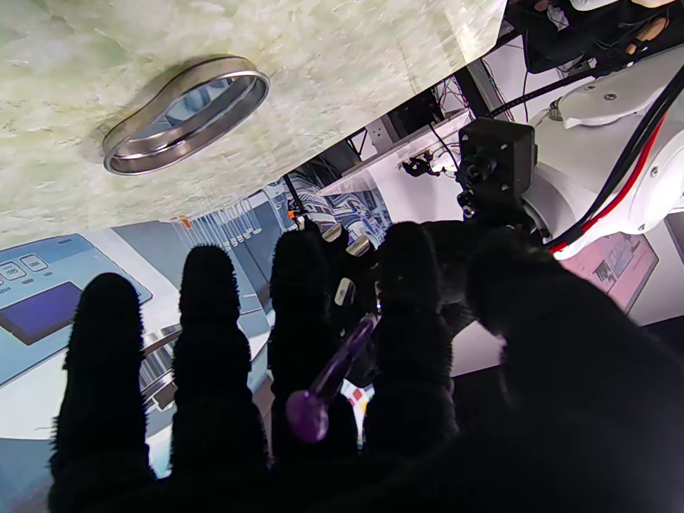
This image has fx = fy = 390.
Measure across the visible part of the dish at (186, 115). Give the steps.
True size ≈ 17.2 cm
Edge pixels: (104, 158), (254, 67)
Apparent size = √((254 − 104)² + (158 − 67)²) = 175 px
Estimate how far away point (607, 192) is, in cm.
22.5
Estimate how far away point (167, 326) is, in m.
0.749
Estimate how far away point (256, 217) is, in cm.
126.6
